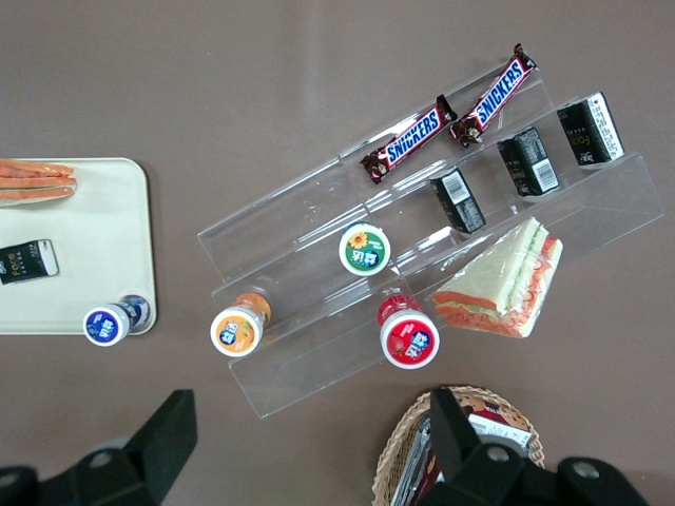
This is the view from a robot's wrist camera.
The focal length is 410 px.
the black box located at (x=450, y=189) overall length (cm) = 7.2
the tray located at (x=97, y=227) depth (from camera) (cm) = 60.8
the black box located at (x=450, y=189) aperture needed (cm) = 3.5
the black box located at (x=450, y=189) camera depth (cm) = 45.2
